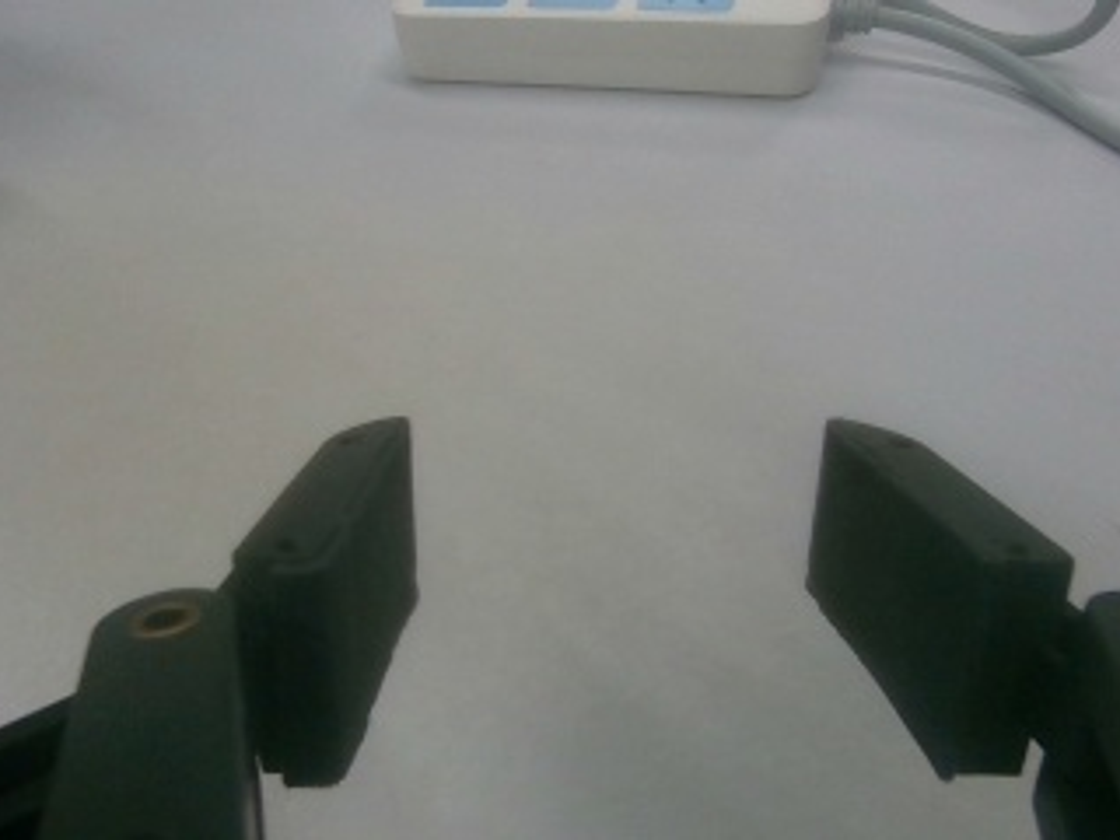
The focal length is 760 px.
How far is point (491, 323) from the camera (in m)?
0.228
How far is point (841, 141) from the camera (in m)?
0.266
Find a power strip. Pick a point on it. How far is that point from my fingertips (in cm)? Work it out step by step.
Where the fingertips would meet: at (608, 464), depth ≈ 11.2 cm
Power strip: at (649, 43), depth ≈ 27.9 cm
Forward = object depth - fingertip depth = 27.9 - 11.2 = 16.7 cm
Right of the fingertips ≈ 2.8 cm
Down from the fingertips ≈ -14.5 cm
Straight-line distance = √(forward² + right² + down²) = √(16.7² + 2.8² + (-14.5)²) = 22.3 cm
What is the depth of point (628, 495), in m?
0.189
